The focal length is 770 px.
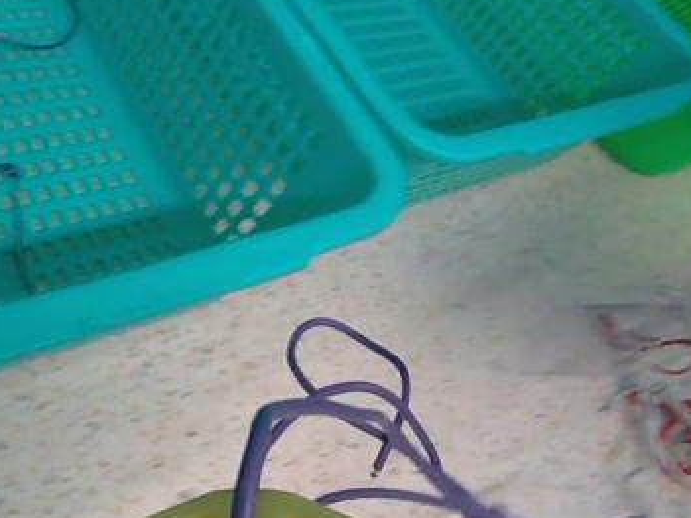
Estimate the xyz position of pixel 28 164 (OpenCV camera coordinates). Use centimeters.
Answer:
(-15.0, -4.5, 34.7)

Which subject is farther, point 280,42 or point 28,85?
point 28,85

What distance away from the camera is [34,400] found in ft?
0.95

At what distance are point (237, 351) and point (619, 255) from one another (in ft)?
0.92

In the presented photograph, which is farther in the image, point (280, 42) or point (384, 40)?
point (384, 40)

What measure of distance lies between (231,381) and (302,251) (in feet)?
0.34

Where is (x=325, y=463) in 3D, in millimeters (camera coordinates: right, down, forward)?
(-9, 88, 333)

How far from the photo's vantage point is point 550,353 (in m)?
0.43

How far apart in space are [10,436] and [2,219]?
0.325 ft

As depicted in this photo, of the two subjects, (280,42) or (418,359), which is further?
(418,359)

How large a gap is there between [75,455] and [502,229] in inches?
11.38

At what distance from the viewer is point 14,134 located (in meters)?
0.35

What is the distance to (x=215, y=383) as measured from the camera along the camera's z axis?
0.33 metres

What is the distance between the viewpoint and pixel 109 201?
35.5 cm

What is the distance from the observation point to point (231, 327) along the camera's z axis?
1.150ft

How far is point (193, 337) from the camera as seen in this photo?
0.34 meters

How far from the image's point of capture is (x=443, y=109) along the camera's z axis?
514 mm

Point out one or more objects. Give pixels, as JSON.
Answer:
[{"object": "dark cable", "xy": [361, 388]}]
